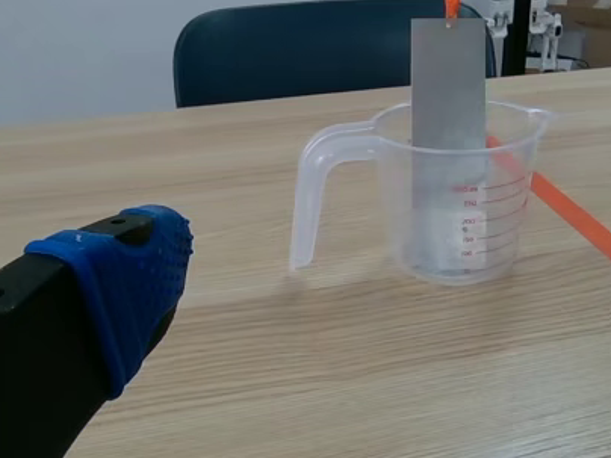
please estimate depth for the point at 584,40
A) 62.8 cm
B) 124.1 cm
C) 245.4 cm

C)

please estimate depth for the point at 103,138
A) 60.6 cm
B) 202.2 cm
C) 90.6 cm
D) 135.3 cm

A)

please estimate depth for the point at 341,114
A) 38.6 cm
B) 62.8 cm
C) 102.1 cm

B)

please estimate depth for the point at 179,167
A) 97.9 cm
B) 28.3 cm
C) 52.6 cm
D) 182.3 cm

C)

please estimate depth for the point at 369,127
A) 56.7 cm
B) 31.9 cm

B)

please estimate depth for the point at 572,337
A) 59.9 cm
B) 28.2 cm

B)

